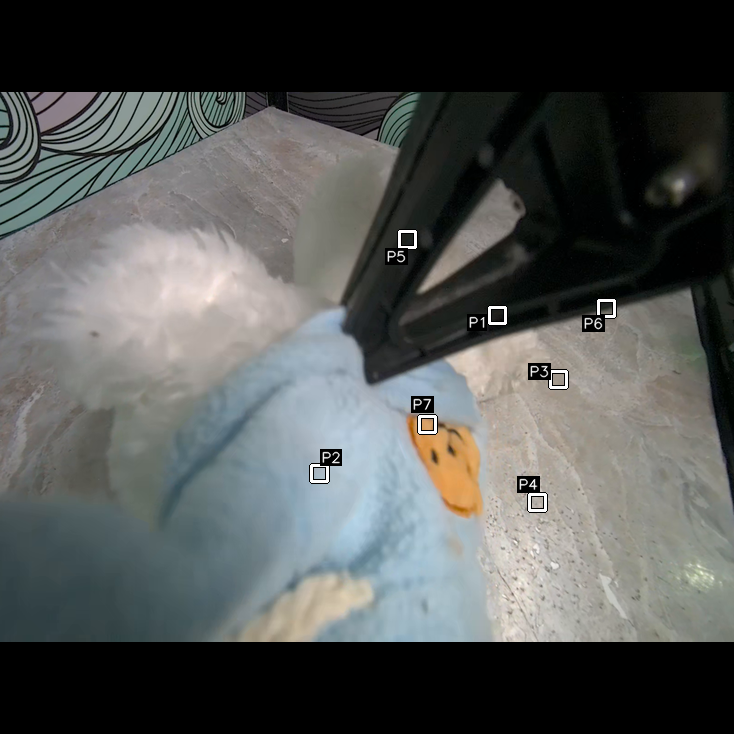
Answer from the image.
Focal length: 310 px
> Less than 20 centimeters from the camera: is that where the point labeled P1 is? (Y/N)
Y.
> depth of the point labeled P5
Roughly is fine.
6 centimeters.
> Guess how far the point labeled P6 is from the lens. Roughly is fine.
7 centimeters.
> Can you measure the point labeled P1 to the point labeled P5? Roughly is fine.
3 centimeters.
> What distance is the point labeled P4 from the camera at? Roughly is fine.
23 centimeters.
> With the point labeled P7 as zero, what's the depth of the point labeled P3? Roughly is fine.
21 centimeters.
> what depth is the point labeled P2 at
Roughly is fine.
6 centimeters.
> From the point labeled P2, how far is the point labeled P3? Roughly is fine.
30 centimeters.
